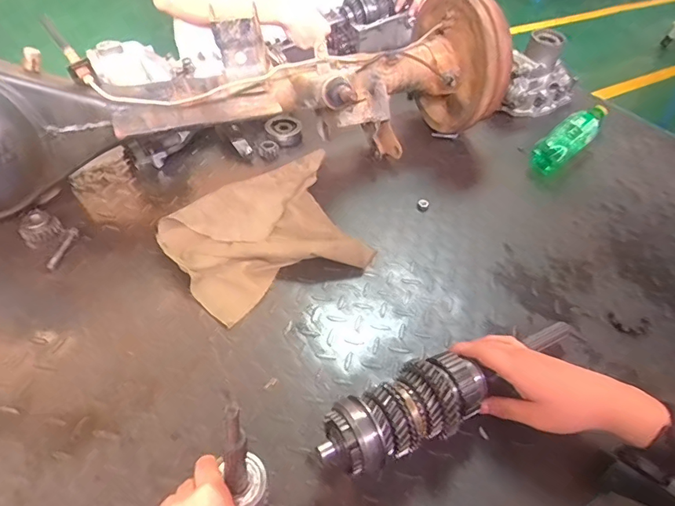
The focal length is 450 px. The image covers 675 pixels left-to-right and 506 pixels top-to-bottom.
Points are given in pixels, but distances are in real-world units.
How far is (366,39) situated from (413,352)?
75.9 cm

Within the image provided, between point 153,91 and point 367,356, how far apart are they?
0.473 meters

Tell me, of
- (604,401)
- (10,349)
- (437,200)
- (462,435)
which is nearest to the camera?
(604,401)

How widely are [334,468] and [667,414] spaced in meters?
0.310

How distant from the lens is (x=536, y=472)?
17.60 inches

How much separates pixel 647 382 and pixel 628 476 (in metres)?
0.151

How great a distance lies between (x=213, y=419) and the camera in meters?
0.470

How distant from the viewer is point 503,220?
0.727m

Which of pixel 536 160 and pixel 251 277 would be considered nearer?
pixel 251 277

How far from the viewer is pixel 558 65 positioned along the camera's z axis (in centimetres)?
92.0

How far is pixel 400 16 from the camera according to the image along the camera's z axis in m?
1.013

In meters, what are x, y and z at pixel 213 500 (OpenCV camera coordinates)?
(-0.090, 0.181, 0.328)

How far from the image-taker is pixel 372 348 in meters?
0.540

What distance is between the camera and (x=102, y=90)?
1.922ft

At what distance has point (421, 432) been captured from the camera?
41.7cm

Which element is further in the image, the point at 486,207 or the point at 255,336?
the point at 486,207

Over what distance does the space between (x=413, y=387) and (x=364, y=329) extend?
0.445 feet

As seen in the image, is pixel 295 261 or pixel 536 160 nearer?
pixel 295 261

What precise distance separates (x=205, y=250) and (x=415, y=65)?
456mm

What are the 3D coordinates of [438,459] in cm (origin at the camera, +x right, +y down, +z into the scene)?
(10.1, 20.7, 45.0)

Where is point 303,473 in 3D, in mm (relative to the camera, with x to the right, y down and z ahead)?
(-33, 214, 436)

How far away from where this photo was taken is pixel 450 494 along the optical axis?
427 mm

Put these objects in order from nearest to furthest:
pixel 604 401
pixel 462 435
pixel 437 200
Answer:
pixel 604 401 < pixel 462 435 < pixel 437 200
